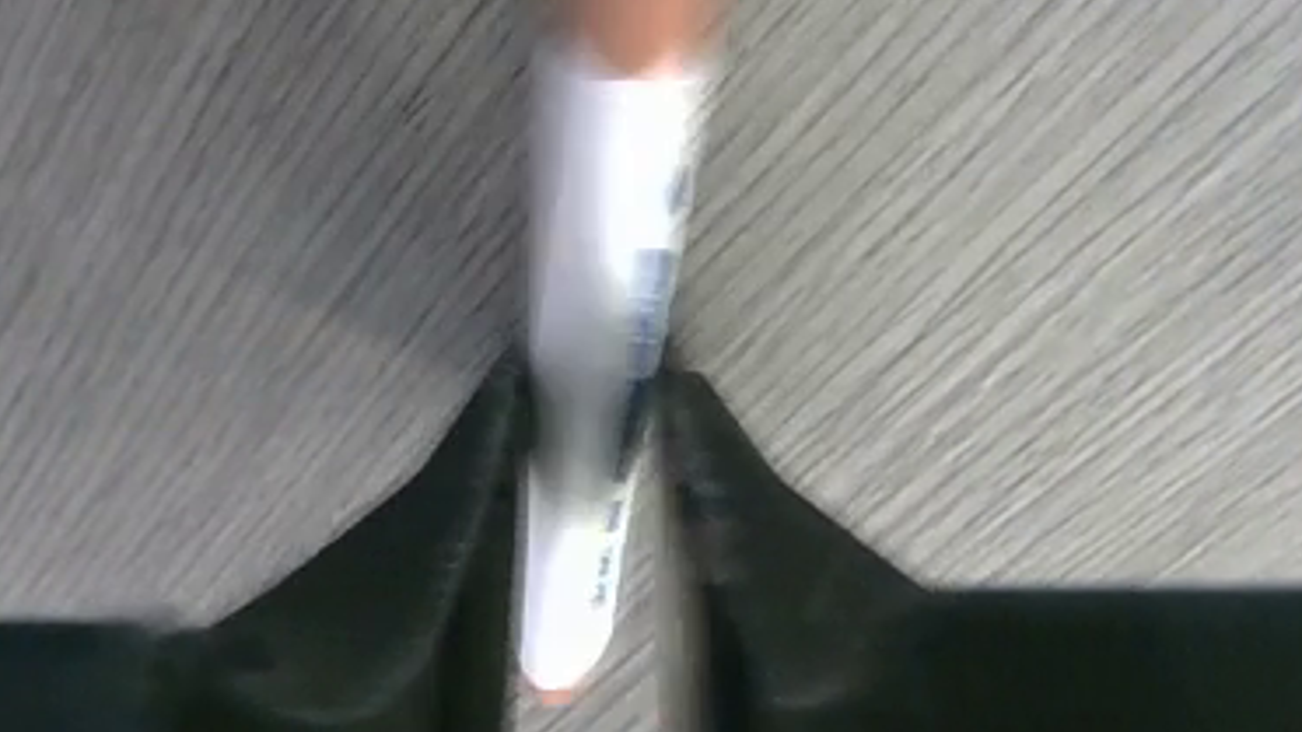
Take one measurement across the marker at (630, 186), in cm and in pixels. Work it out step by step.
True span ≈ 1.5 cm
Opposite edges: (535, 176), (691, 193)
Span in pixels = √((691 - 535)² + (193 - 176)²) = 157 px
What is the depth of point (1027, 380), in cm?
15.6
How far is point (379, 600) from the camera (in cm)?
8.3
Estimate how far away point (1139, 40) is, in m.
0.129
